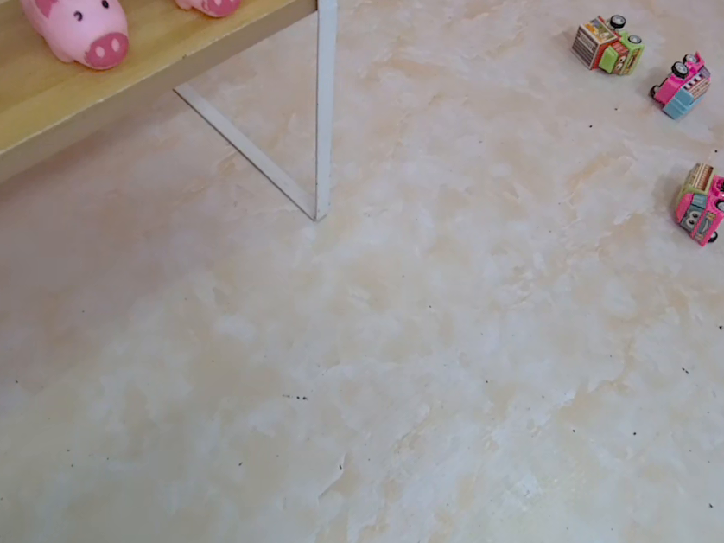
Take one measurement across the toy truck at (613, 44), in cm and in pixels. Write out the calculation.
True size ≈ 5.5 cm
Endpoints: (577, 32), (640, 53)
Size in the image = √((640 - 577)² + (53 - 32)²) = 66 px
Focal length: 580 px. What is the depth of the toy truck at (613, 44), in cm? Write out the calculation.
Depth = focal length · true size / size in the image = 580 · 5.5 / 66 = 48.3 cm
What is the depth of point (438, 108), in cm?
47.9
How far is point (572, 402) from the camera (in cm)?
34.5
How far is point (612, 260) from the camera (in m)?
0.404
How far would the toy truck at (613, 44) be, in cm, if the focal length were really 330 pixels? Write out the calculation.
Depth = focal length · true size / size in the image = 330 · 5.5 / 66 = 27.5 cm
